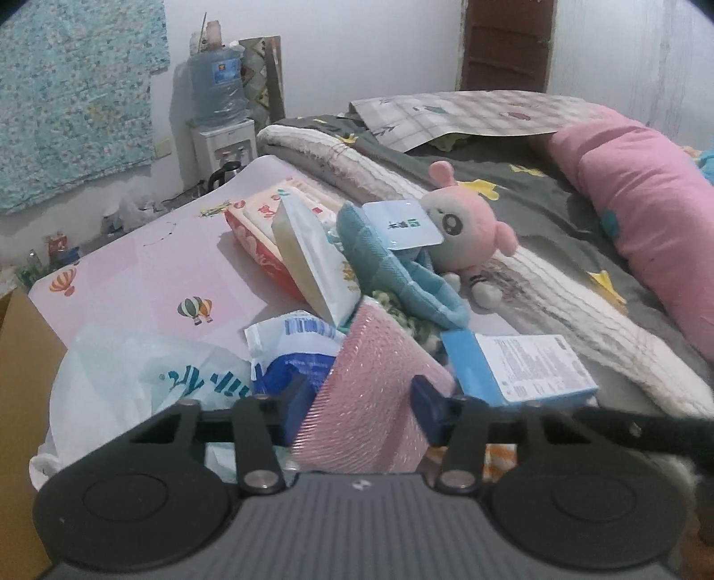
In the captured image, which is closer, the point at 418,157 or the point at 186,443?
the point at 186,443

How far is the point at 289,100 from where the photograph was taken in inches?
60.89

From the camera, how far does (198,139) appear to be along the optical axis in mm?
1345

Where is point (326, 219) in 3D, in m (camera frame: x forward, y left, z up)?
(0.352, 0.036, 0.092)

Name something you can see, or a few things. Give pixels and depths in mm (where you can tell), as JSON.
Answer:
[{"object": "blue-and-white pouch", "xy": [294, 352], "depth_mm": 190}, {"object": "folded cream blanket", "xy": [557, 289], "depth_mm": 294}, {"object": "pink mat", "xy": [156, 268], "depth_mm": 390}, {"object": "plastic bag", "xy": [133, 379], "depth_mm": 156}, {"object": "blue box", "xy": [522, 366]}, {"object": "pink ribbed cloth", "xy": [374, 379]}]

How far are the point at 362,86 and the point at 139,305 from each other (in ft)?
6.505

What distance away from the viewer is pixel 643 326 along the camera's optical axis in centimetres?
26.7

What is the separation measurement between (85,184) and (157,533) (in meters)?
1.813

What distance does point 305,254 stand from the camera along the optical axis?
0.241 meters

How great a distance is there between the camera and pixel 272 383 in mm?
183

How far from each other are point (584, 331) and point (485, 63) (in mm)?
2626

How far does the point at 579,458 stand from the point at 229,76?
165.9cm

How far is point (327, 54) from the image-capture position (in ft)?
4.894

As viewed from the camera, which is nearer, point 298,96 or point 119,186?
point 119,186

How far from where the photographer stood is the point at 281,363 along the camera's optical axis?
186mm

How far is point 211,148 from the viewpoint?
1.322m

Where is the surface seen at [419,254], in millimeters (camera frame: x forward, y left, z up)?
(285, -51, 44)

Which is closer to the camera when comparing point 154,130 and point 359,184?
point 359,184
